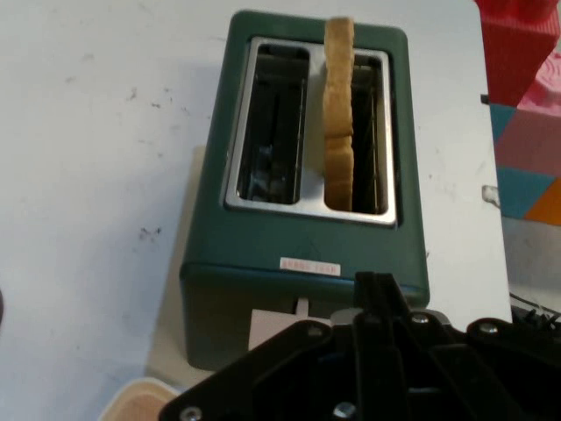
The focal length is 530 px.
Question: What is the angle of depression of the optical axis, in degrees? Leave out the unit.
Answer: 56

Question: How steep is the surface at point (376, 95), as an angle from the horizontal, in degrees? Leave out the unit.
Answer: 80

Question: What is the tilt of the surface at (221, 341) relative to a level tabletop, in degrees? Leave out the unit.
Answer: 89

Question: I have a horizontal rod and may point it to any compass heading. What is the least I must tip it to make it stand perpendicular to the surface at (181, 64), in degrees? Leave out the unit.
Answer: 90

